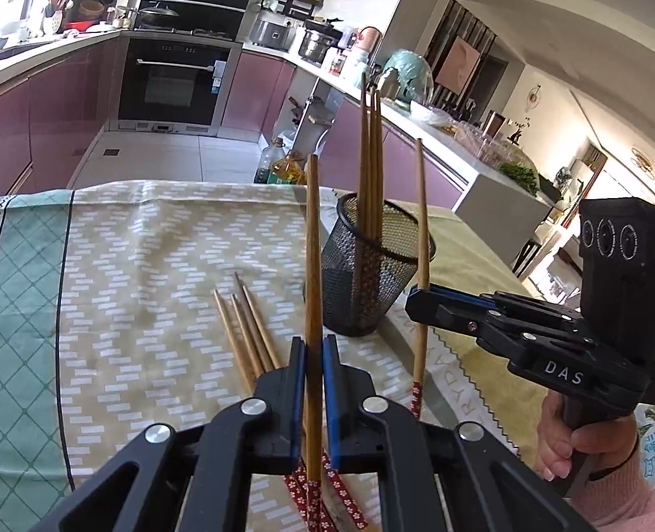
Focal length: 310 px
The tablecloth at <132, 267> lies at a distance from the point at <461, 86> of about 411.6 cm.
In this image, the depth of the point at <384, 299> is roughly 25.3 cm.
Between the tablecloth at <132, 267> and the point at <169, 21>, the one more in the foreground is the tablecloth at <132, 267>.
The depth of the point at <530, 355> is 11.8 cm.
